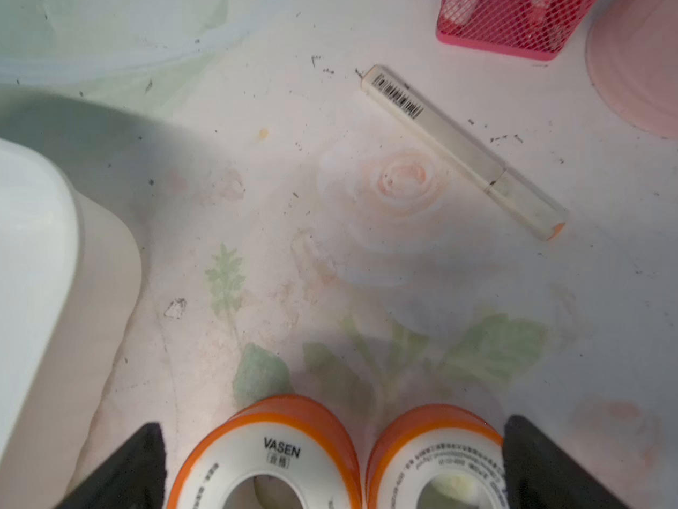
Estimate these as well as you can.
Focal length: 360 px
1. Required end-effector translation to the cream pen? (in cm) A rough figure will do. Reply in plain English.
The arm brings its fingertips to the cream pen by translating the gripper 7 centimeters right, 3 centimeters up and 13 centimeters forward.
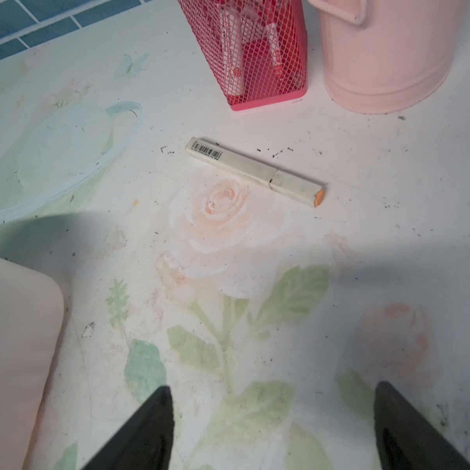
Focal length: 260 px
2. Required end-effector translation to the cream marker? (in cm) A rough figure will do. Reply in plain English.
The arm brings its fingertips to the cream marker by translating the gripper 1 centimeter left, 4 centimeters up and 15 centimeters forward.
